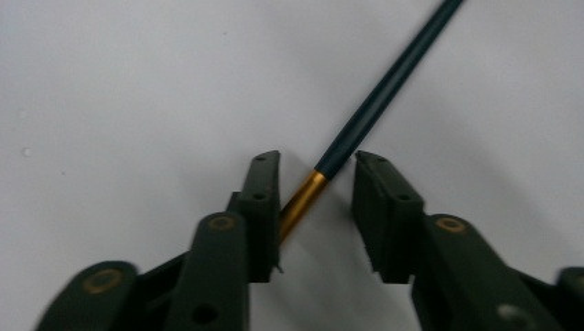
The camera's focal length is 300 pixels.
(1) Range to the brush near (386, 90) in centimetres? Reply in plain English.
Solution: Close to 10.8 cm.
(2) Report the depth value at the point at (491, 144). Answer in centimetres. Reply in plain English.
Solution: Around 10.6 cm.
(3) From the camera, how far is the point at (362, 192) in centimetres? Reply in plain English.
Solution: Its depth is about 8.8 cm.
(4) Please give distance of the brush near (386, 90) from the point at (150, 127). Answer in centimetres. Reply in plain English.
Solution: Around 8.9 cm, point to point.
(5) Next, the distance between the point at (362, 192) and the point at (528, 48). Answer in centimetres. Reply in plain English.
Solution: Close to 8.2 cm.
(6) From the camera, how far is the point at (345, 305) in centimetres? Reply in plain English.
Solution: Depth: 11.0 cm.
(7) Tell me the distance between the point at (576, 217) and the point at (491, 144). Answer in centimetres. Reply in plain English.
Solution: Roughly 3.9 cm in a straight line.
